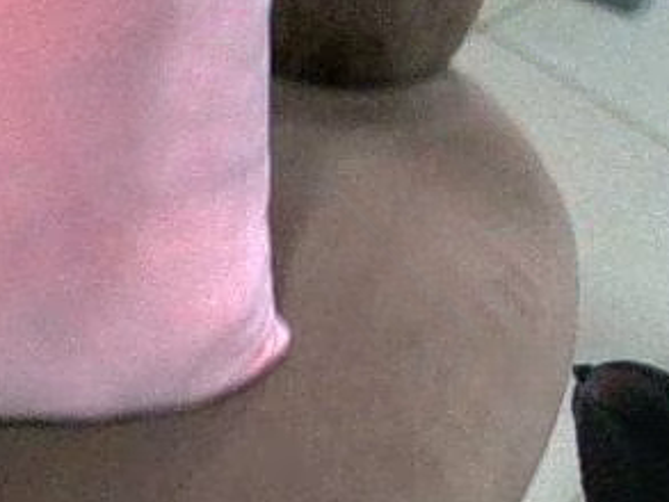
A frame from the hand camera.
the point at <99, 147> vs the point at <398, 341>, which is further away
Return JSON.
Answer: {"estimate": "point at <398, 341>"}
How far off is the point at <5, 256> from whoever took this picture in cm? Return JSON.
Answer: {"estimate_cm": 38.2}
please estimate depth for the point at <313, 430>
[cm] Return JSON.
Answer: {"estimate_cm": 52.5}
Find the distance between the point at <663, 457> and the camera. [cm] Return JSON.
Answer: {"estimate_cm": 9.0}
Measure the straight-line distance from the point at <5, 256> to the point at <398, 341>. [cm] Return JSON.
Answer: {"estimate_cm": 26.6}
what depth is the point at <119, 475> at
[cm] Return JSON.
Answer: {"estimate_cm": 48.1}
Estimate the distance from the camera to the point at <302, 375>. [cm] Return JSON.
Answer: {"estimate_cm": 54.2}
